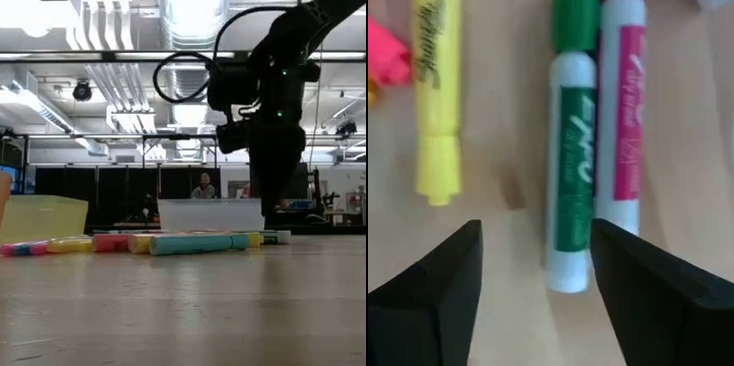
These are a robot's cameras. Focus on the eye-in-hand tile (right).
Q1. Relative to my fingertips, how far to the side is the yellow highlighter located at [438, 91] in m? A rough figure will do. Use signs: + is right.
A1. -0.04

Q2. Please give the three-axis offset from the jaws to the green-and-white marker located at [572, 153]. Use m. A rough figure will do. Use signs: + is right and down and forward.
A2. 0.01, -0.02, 0.02

Q3. Along the approach direction, how far must the gripper still advance to reach the yellow highlighter located at [438, 91] in m? A rough figure will do.
A3. 0.03

Q4. To get the yellow highlighter located at [438, 91] straight ahead of the gripper, up or down in its camera view?
A4. up

